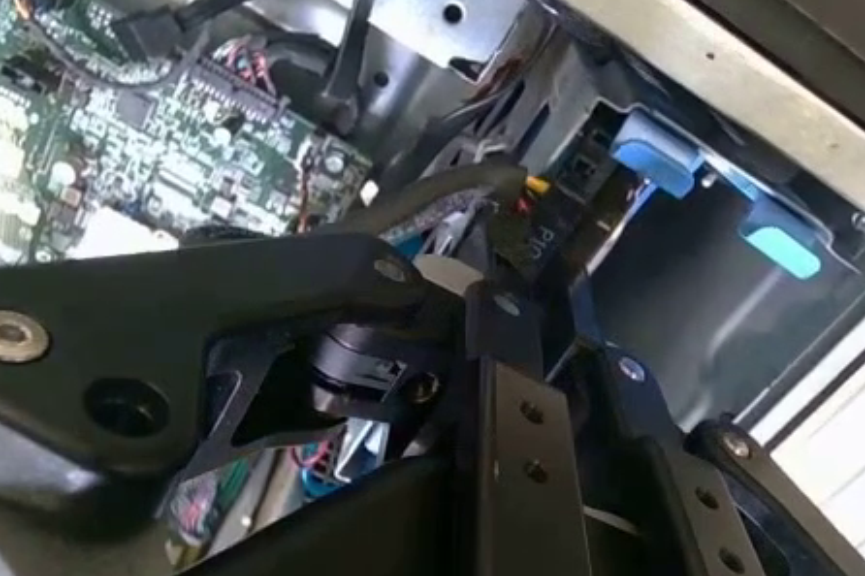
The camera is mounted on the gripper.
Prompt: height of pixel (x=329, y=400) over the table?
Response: 8.1 inches

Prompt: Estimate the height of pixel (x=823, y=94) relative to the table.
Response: 6.4 inches

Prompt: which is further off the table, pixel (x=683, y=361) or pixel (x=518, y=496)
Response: pixel (x=518, y=496)

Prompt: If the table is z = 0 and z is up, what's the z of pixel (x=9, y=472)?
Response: 9.6 inches

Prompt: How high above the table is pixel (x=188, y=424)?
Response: 9.3 inches

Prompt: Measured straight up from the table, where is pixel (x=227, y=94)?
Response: 0.7 inches

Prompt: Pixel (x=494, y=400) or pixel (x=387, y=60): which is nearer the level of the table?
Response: pixel (x=387, y=60)

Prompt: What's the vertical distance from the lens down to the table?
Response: 11.5 inches

